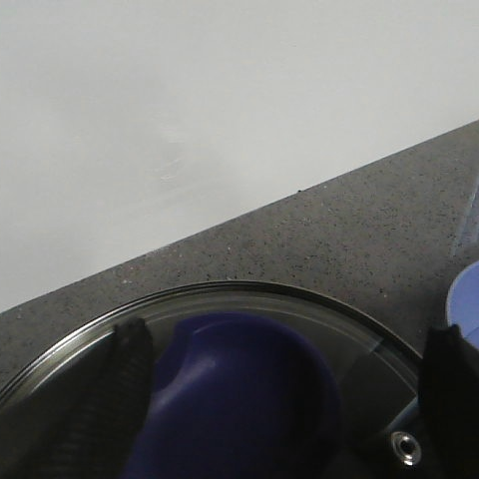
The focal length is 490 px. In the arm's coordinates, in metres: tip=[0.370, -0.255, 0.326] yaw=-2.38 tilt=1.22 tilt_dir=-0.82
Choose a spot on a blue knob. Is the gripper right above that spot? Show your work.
Blue knob: pixel (239, 399)
Going straight down, the gripper lands at: (276, 462)
Gap right in the picture ≈ -0.012 m
Gap up in the picture ≈ 0.019 m
Picture right, in the arm's axes = (cos(yaw), sin(yaw)) = (cos(-2.38), sin(-2.38)) = (-0.724, -0.690)
Picture up, in the arm's axes = (-sin(yaw), cos(yaw)) = (0.690, -0.724)
Move = gap right * picture right + gap up * picture up = -0.012 * (-0.724, -0.690) + 0.019 * (0.690, -0.724) = (0.022, -0.005) m
Goal = tip + move = (0.370, -0.255) + (0.022, -0.005) = (0.392, -0.260) m
Distance to move = sqrt(0.022^2 + (-0.005)^2) = 0.023 m
Lined up (within 0.02 m)? 0.023 >= 0.02, so no
